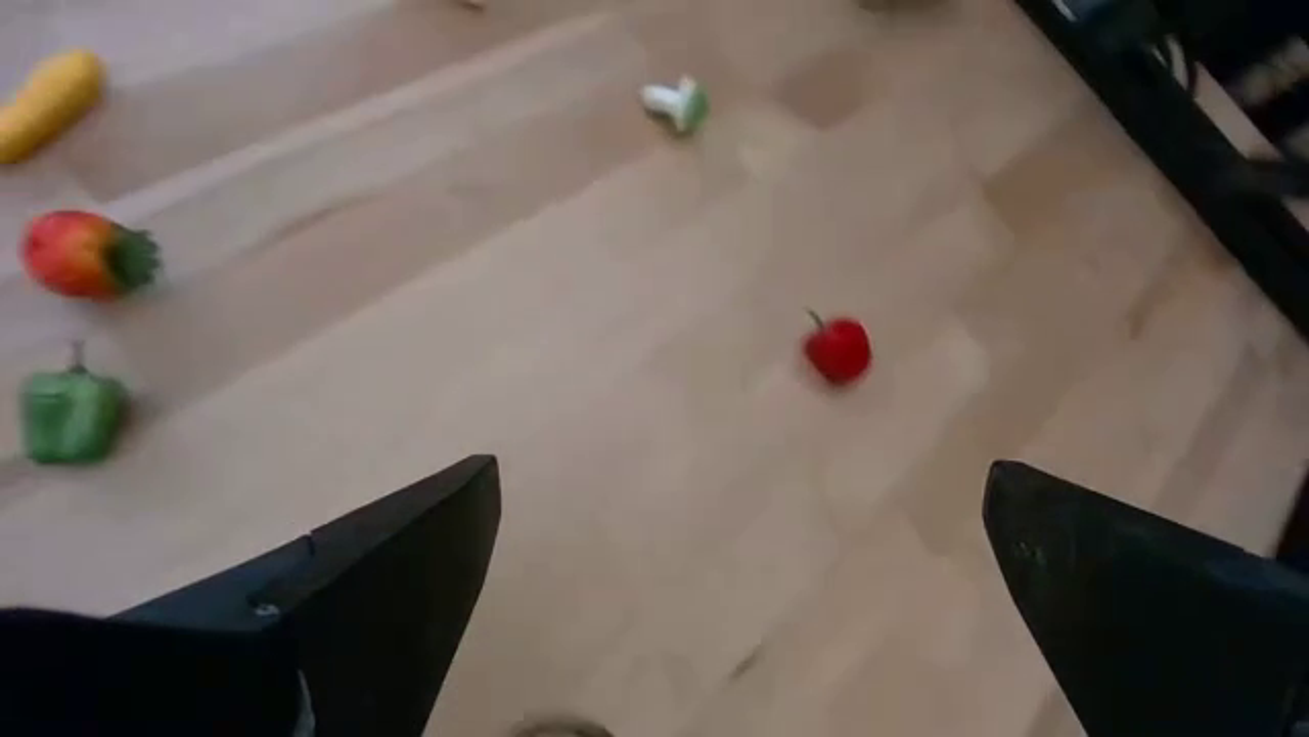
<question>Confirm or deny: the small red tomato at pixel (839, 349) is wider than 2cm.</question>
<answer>Yes.</answer>
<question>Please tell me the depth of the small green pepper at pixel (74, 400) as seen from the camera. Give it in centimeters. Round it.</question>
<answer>23cm.</answer>
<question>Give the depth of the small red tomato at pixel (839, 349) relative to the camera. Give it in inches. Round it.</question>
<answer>14in.</answer>
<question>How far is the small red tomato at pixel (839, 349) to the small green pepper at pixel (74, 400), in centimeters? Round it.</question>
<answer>33cm.</answer>
